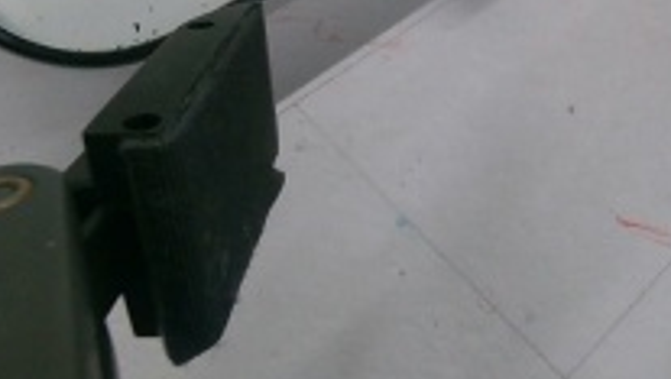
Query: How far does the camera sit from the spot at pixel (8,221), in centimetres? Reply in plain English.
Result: Relative to the camera, the spot at pixel (8,221) sits at a depth of 7.8 cm.
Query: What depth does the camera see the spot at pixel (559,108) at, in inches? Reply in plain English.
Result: The z-distance from the camera to the spot at pixel (559,108) is 7.0 in.
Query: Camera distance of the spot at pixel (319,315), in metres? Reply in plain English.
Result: The camera is separated from the spot at pixel (319,315) by 0.155 m.
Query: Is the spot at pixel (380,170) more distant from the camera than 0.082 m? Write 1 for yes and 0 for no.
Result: 1
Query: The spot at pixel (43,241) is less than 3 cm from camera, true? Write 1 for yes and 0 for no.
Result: 0
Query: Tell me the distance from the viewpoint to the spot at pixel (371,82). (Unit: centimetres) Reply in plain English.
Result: The range from the camera to the spot at pixel (371,82) is 18.3 cm.
